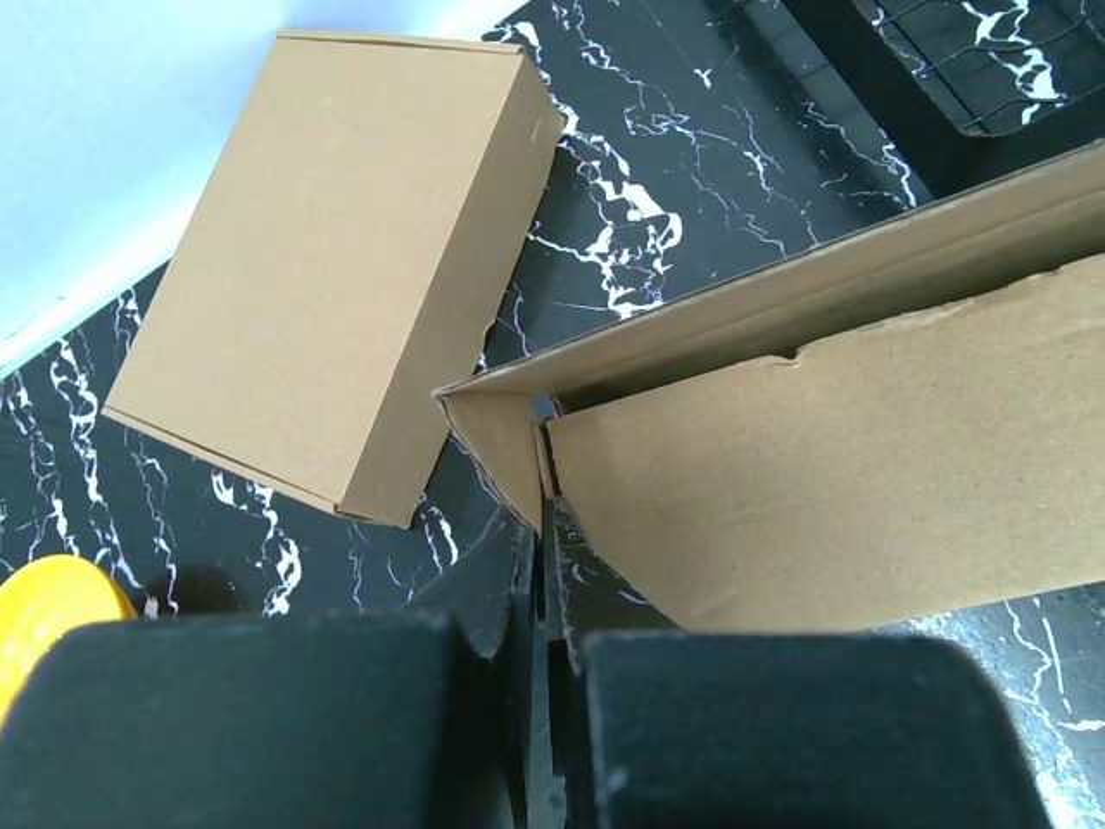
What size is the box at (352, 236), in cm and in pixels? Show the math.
Actual size ~ 25.8 cm
Edges: (252, 477), (436, 39)
Size in pixels = sqrt((436 - 252)**2 + (477 - 39)**2) = 475 px
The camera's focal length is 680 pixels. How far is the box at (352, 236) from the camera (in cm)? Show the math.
Depth = focal length * actual size / size in pixels = 680 * 25.8 / 475 = 36.9 cm
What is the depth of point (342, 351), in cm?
34.0
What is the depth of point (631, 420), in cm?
16.4
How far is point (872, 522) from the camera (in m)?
0.151
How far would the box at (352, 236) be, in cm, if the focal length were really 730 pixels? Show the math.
Depth = focal length * actual size / size in pixels = 730 * 25.8 / 475 = 39.7 cm
